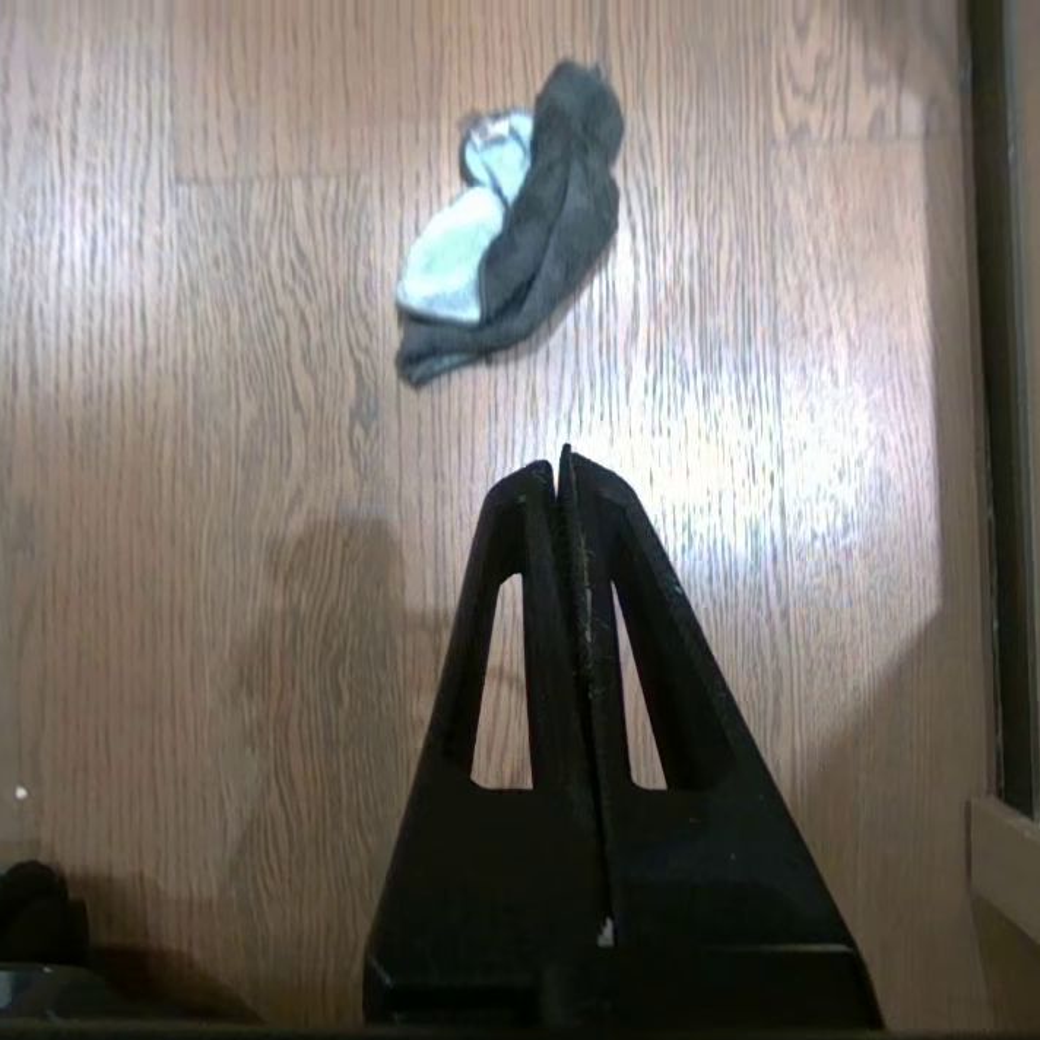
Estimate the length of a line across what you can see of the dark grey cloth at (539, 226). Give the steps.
Physical size ~ 19.8 cm
Endpoints: (454, 369), (616, 98)
Apparent size = sqrt((616 - 454)**2 + (369 - 98)**2) = 316 px
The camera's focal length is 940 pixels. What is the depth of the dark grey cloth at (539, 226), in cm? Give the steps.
Depth = focal length * physical size / apparent size = 940 * 19.8 / 316 = 58.9 cm
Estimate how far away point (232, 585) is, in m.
0.610
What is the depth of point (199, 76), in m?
0.615
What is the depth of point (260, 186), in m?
0.612
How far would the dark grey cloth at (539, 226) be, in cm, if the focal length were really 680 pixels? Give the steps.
Depth = focal length * physical size / apparent size = 680 * 19.8 / 316 = 42.6 cm
